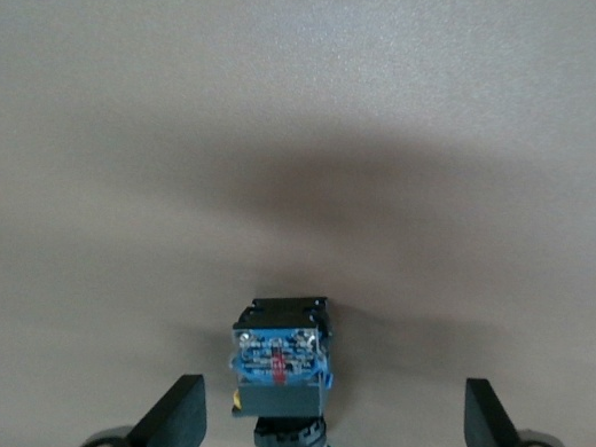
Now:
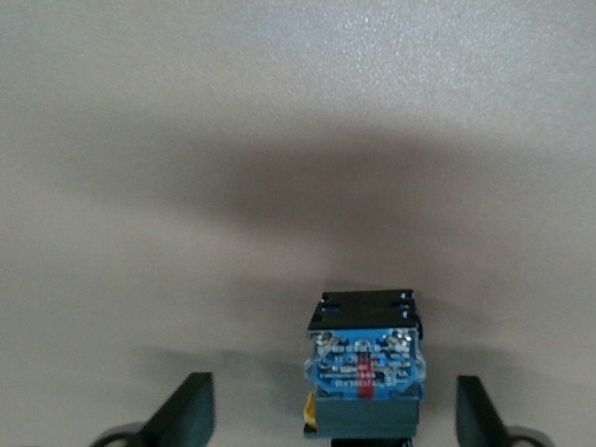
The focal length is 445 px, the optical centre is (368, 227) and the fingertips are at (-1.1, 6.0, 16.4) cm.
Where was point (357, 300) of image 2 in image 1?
[276, 306]
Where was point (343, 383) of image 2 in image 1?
[261, 372]
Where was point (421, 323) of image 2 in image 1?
[325, 324]
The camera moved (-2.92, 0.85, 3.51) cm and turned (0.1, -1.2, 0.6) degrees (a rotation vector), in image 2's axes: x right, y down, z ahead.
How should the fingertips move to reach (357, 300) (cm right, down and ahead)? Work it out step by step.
Match in image 1: (276, 306)
Lens distortion: small
Corrected for the turn = (276, 306) rotated by (-0.1, 1.2, -0.6) degrees = (286, 307)
Disparity in x = 286 − 357 = -71 px
Pixels from centre = 286 − 368 = -82 px
Depth = (focal length × move right − pixels from centre × move ahead) ÷ disparity = (445 × (-2.92) − (-82) × 3.51) ÷ (-71) = (-1299.4 − (-287.82)) ÷ (-71) = -1011.58 ÷ (-71) = 14.2 cm
Right of the camera = (x − centre x) × depth ÷ focal length = (357 − 368) × 14.2 ÷ 445 = -0.4 cm
Down from the camera = (y − centre y) × depth ÷ focal length = (300 − 227) × 14.2 ÷ 445 = 2.3 cm
Offset = (right, down, depth) − fingertips = (-0.4, 2.3, 14.2) − (-1.1, 6.0, 16.4) = (0.7, -3.7, -2.2) cm
Is that point where the fingertips would close? no
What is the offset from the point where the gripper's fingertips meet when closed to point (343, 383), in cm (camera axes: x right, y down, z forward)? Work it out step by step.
Match in image 1: (261, 372)
Lens distortion: small
Corrected for the turn = (261, 372) rotated by (-0.1, 1.2, -0.6) degrees = (272, 373)
Disparity in x = 272 − 343 = -71 px
Pixels from centre = 272 − 368 = -96 px
Depth = (focal length × move right − pixels from centre × move ahead) ÷ disparity = (445 × (-2.92) − (-96) × 3.51) ÷ (-71) = (-1299.4 − (-336.96)) ÷ (-71) = -962.44 ÷ (-71) = 13.6 cm
Right of the camera = (x − centre x) × depth ÷ focal length = (343 − 368) × 13.6 ÷ 445 = -0.8 cm
Down from the camera = (y − centre y) × depth ÷ focal length = (383 − 227) × 13.6 ÷ 445 = 4.8 cm
Offset = (right, down, depth) − fingertips = (-0.8, 4.8, 13.6) − (-1.1, 6.0, 16.4) = (0.3, -1.2, -2.8) cm
Is that point where the fingertips would close? maybe
